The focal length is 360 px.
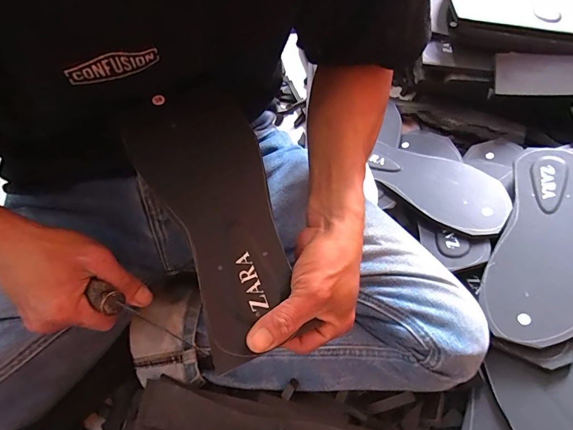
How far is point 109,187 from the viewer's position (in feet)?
1.233

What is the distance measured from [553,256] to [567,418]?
0.158 m

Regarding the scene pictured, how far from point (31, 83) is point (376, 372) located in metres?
0.420

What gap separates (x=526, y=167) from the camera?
1.452 feet

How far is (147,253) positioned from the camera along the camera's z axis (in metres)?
0.394

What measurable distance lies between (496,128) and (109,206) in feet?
1.826

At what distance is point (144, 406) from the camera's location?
0.383 meters

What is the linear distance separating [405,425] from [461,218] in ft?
0.797

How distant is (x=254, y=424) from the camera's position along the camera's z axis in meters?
0.368

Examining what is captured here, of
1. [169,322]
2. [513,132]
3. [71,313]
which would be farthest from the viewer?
[513,132]

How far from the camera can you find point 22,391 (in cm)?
35.0

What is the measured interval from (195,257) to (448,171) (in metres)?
0.372

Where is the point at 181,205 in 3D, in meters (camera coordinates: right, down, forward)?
(-0.083, -0.007, 0.295)

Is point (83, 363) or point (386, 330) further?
point (83, 363)

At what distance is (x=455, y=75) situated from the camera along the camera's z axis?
0.529m

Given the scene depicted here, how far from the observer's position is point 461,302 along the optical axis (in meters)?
0.336

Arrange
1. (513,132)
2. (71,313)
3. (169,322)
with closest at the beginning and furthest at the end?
1. (71,313)
2. (169,322)
3. (513,132)

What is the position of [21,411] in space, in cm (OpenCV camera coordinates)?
(-24.4, 18.2, 35.1)

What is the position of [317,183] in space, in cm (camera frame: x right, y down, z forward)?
(2.8, -2.8, 32.0)

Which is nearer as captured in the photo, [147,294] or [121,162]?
[147,294]

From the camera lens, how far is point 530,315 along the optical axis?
352mm

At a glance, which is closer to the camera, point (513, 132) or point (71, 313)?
point (71, 313)

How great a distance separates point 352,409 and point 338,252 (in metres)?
0.209
